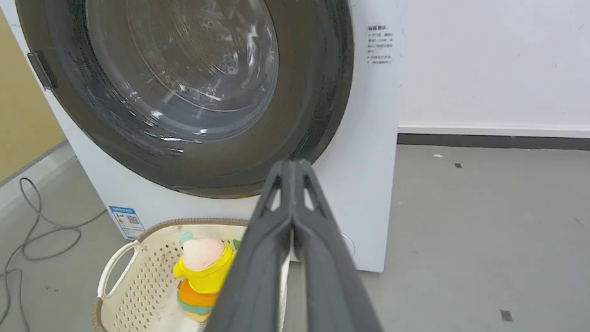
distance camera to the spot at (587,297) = 581 millimeters
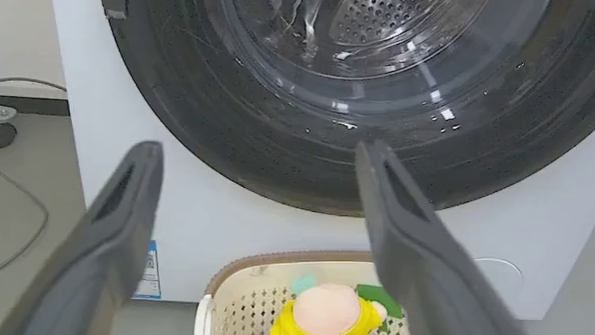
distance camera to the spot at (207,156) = 502 millimeters
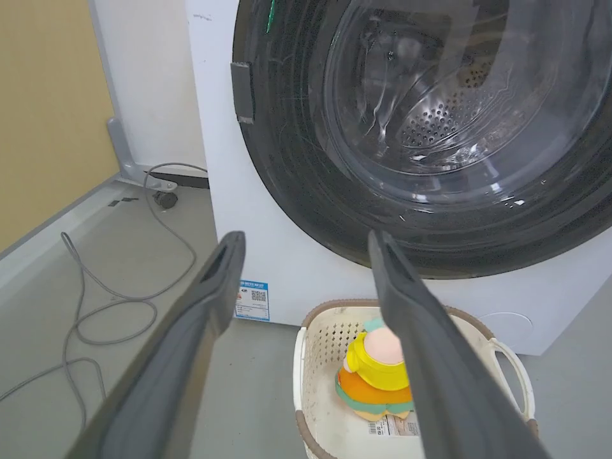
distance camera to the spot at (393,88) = 386 millimeters
